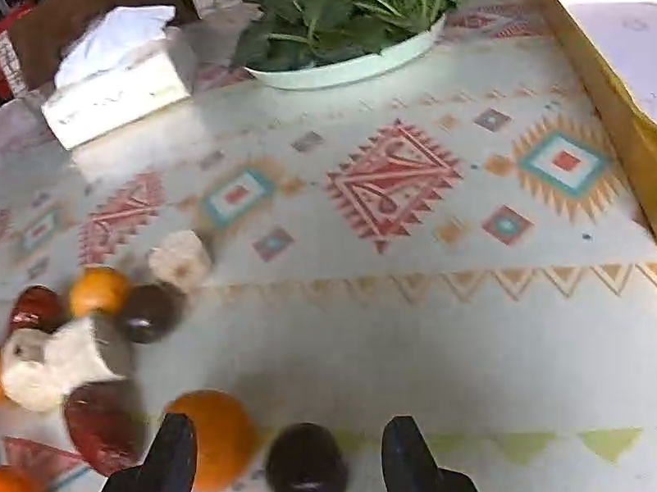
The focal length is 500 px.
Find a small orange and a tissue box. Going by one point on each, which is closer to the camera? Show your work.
Small orange: pixel (222, 428), depth ≈ 15.5 cm
Tissue box: pixel (154, 77), depth ≈ 40.2 cm
Compare the depths: 15.5 < 40.2
Closer to the camera: small orange
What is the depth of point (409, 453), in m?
0.10
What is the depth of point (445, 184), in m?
0.24
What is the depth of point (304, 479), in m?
0.14
